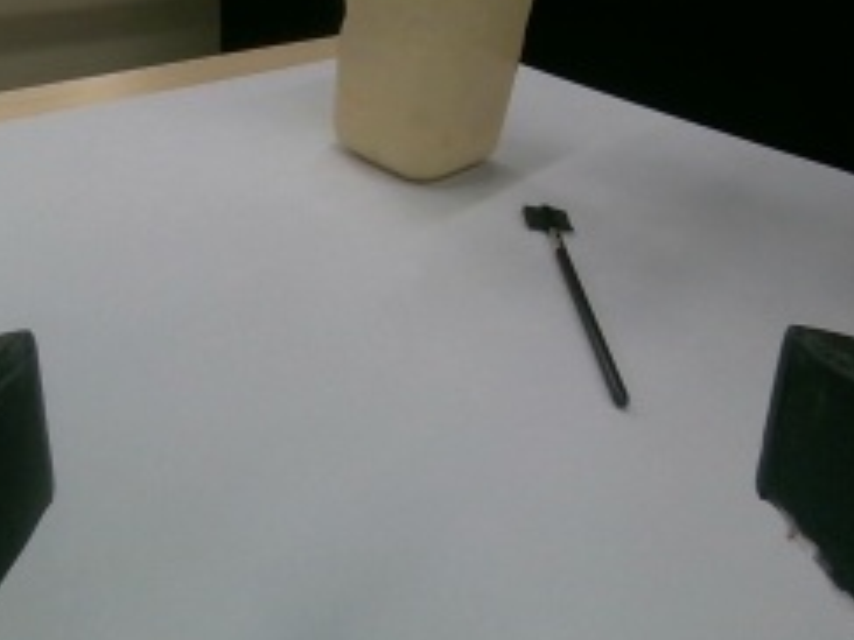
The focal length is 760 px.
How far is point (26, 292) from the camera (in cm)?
30.7
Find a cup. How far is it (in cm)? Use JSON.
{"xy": [439, 1], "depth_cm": 37.1}
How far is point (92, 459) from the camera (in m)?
0.237
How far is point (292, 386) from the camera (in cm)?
27.7
